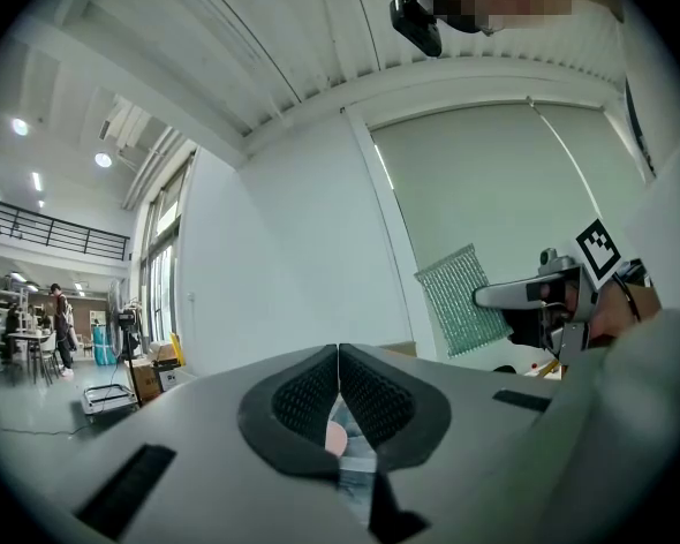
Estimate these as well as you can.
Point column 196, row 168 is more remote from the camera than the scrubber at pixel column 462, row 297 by 172 centimetres.
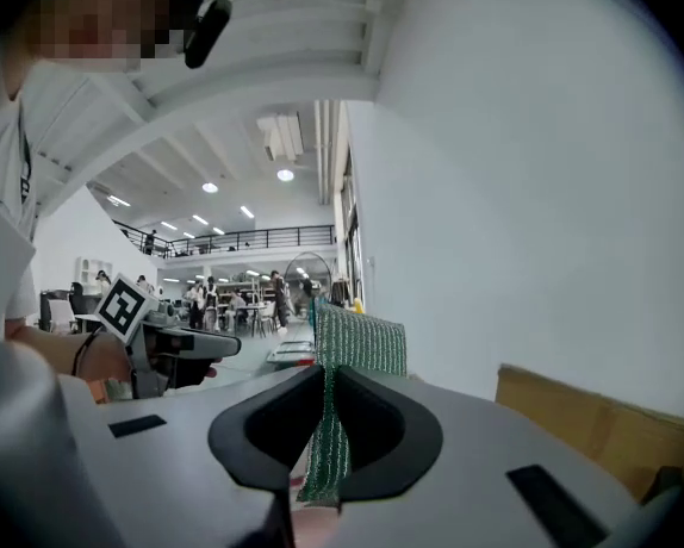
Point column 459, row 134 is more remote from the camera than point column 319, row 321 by 36 centimetres.
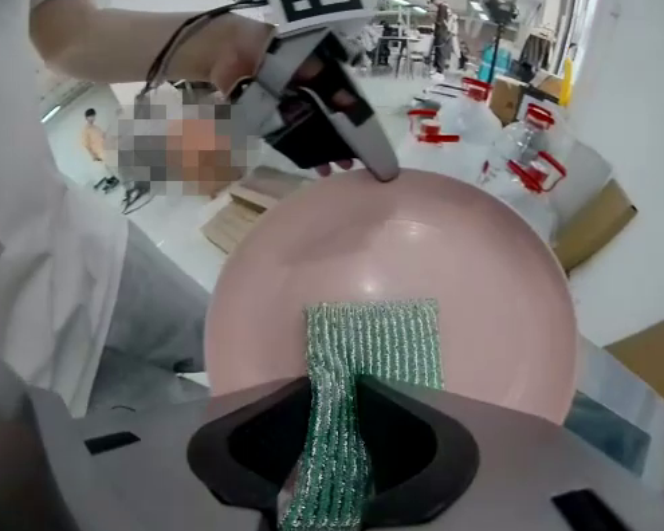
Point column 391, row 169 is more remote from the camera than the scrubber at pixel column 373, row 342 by 4 centimetres.
